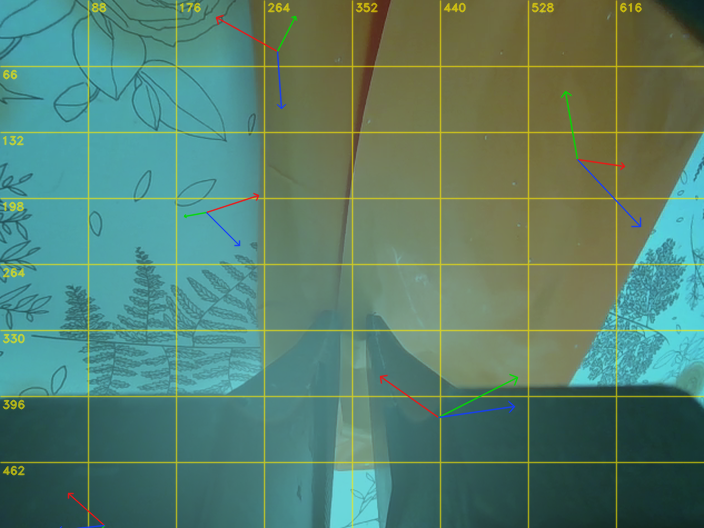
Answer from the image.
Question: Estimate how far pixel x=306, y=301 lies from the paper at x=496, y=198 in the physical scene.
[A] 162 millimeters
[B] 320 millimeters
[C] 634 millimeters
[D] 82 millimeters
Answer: [D] 82 millimeters

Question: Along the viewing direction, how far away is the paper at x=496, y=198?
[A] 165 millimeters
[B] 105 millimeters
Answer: [A] 165 millimeters

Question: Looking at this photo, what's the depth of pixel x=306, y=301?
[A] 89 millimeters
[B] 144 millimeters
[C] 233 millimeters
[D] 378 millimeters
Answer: [B] 144 millimeters

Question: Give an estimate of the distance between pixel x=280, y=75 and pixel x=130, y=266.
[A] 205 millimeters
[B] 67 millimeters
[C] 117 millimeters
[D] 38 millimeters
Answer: [B] 67 millimeters

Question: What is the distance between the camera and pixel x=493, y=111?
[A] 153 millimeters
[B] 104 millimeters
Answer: [A] 153 millimeters

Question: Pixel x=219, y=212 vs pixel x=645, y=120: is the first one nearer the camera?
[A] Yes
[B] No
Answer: [A] Yes

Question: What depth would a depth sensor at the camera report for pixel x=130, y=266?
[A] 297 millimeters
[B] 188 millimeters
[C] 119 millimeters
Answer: [C] 119 millimeters

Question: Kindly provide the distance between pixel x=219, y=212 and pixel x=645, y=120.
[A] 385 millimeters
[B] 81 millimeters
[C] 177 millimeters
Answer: [C] 177 millimeters

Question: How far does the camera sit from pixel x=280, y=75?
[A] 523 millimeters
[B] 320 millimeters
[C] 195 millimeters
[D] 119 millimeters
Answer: [D] 119 millimeters

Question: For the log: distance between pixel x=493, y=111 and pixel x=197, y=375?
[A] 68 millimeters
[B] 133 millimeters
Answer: [B] 133 millimeters

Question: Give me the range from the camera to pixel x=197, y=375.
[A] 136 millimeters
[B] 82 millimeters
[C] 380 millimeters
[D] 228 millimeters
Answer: [A] 136 millimeters

